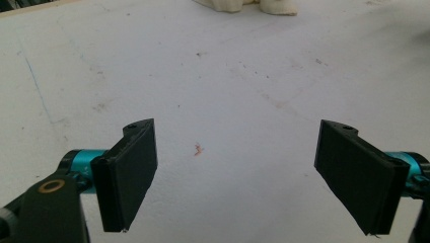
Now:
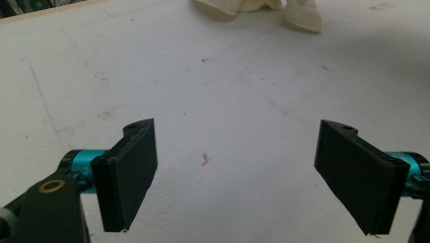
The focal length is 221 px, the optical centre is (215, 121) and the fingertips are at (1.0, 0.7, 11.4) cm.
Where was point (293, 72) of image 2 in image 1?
[287, 65]
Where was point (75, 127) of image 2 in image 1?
[70, 118]
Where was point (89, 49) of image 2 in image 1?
[85, 43]
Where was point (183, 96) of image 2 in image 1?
[177, 89]
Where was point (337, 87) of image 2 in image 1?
[330, 80]
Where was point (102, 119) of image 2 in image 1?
[97, 111]
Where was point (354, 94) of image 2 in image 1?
[347, 88]
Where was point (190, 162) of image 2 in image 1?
[183, 152]
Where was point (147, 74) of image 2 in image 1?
[142, 67]
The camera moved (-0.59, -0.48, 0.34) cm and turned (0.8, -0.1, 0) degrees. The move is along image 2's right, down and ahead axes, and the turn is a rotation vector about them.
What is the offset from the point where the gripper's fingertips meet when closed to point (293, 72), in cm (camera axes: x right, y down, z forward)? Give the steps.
In image 1: (287, 65)
Lens distortion: small
With the camera's turn undone = (287, 65) rotated by (-0.8, 0.1, 0) degrees = (287, 68)
Parallax in x = 287 − 293 = -6 px, too small to triangulate
Estimated depth ≈ 25.9 cm
Right of the camera ≈ 9.3 cm
Down from the camera ≈ -5.8 cm
Offset = (right, down, depth) − fingertips = (9.3, -5.8, 25.9) − (1.0, 0.7, 11.4) = (8.3, -6.5, 14.5) cm
Would the fingertips close on that exact spot? no
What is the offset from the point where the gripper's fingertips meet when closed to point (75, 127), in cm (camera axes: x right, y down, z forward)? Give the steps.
In image 1: (70, 118)
Lens distortion: small
With the camera's turn undone = (70, 118) rotated by (-0.8, 0.1, 0) degrees = (71, 121)
Parallax in y = 121 − 127 = -6 px, too small to triangulate
Estimated depth ≈ 19.9 cm
Right of the camera = (x − centre x) × depth / focal length = (75 − 215) × 19.9 / 221 = -12.6 cm
Down from the camera = (y − centre y) × depth / focal length = (127 − 121) × 19.9 / 221 = 0.5 cm
Offset = (right, down, depth) − fingertips = (-12.6, 0.5, 19.9) − (1.0, 0.7, 11.4) = (-13.6, -0.2, 8.5) cm
Would the fingertips close on that exact spot? no
